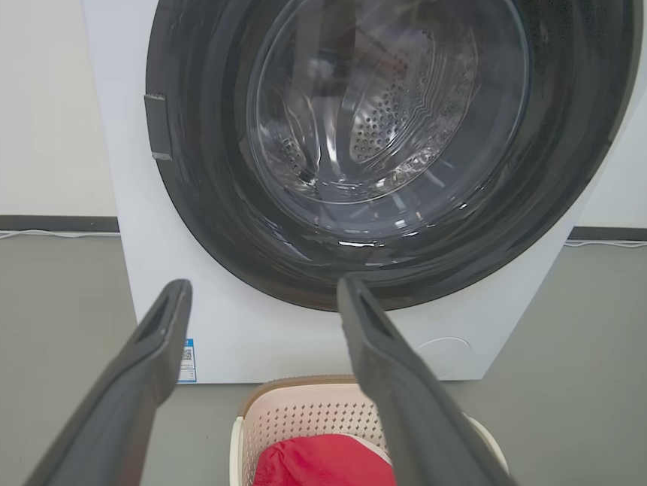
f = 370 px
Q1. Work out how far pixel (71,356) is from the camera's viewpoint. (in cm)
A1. 64.5cm

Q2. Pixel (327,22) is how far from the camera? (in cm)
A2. 37.2cm

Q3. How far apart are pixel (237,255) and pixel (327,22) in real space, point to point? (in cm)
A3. 27.4cm

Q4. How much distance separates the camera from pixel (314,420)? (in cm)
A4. 54.0cm

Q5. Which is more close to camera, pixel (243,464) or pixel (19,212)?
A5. Pixel (243,464)

